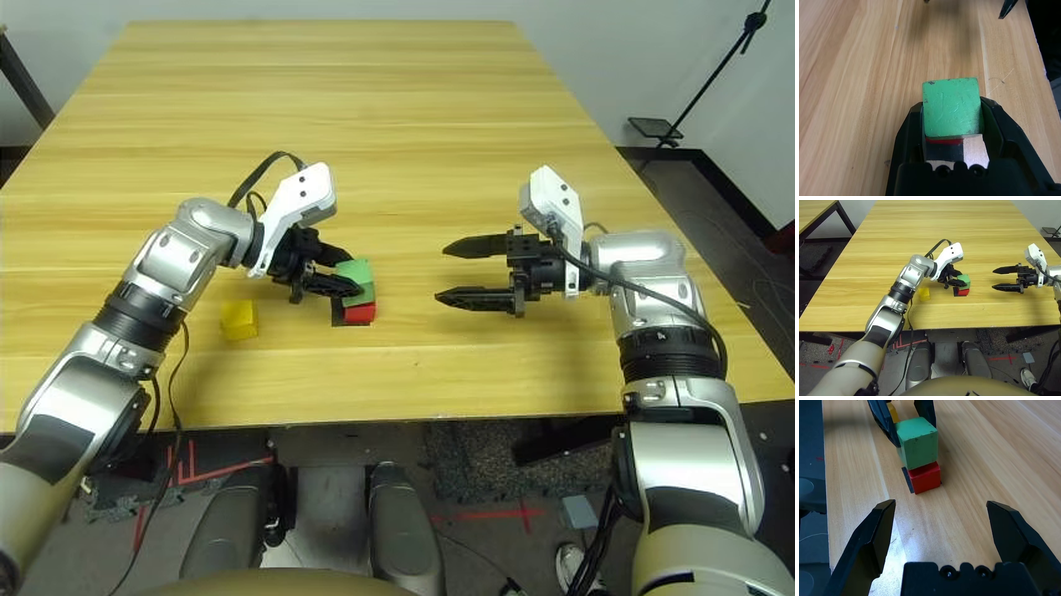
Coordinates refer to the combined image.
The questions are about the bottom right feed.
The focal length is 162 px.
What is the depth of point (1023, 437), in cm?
27.8
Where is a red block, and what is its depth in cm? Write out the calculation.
Location: (925, 476)
Edge pixels: (911, 482), (940, 473)
Span in pixels = √((940 - 911)² + (482 - 473)²) = 30 px
True span ≈ 4.1 cm
Distance from the camera = focal length · true span / span in pixels = 162 · 4.1 / 30 = 22.1 cm
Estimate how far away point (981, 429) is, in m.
0.30
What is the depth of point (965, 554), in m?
0.19
